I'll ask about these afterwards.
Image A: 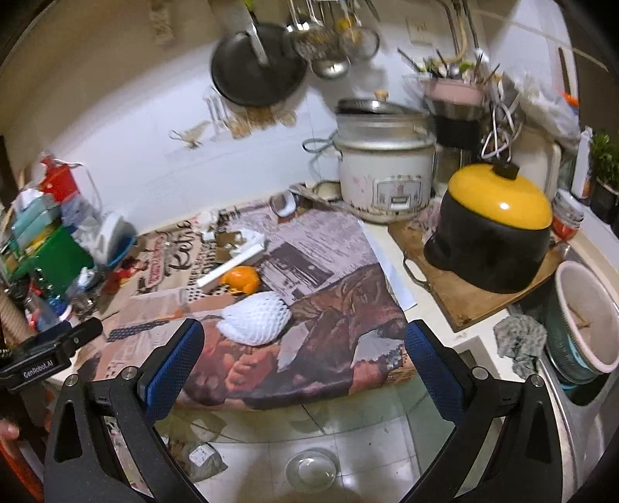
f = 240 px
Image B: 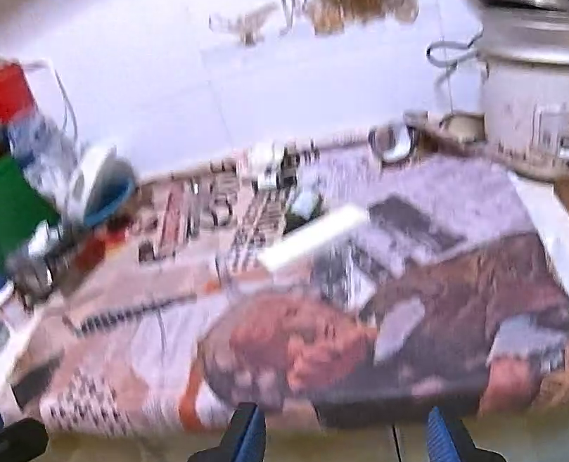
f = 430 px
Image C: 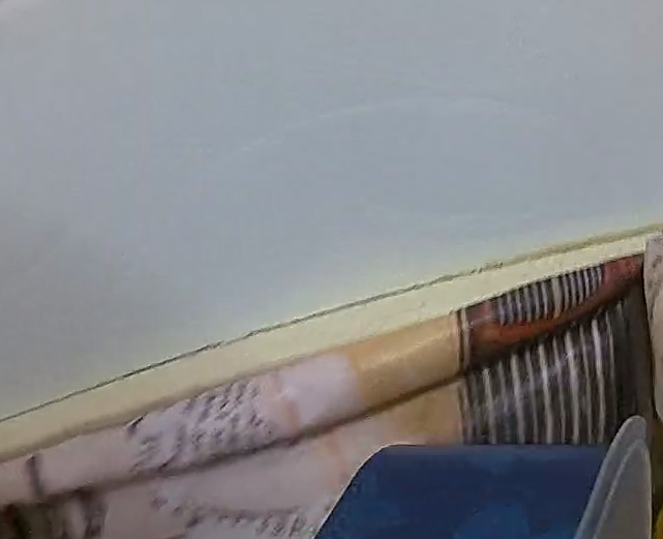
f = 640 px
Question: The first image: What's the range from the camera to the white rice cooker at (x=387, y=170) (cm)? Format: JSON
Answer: {"answer_cm": 43.9}

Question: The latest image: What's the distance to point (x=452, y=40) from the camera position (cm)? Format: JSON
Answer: {"answer_cm": 23.2}

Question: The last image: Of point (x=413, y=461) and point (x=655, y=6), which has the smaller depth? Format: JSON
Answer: {"answer": "point (x=413, y=461)"}

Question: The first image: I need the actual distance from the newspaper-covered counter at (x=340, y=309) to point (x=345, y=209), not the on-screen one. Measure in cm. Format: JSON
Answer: {"answer_cm": 29.4}

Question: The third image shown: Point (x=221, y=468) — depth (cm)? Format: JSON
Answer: {"answer_cm": 24.3}

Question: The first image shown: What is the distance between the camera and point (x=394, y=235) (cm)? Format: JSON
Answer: {"answer_cm": 49.6}

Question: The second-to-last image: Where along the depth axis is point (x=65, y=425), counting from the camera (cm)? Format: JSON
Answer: {"answer_cm": 45.7}

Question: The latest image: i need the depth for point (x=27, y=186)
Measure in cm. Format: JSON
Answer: {"answer_cm": 24.6}

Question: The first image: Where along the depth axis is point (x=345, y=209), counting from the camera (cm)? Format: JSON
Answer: {"answer_cm": 58.8}

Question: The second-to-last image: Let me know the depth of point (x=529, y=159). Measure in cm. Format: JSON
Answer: {"answer_cm": 54.4}

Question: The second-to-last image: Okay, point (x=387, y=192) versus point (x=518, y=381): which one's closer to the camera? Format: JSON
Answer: {"answer": "point (x=518, y=381)"}

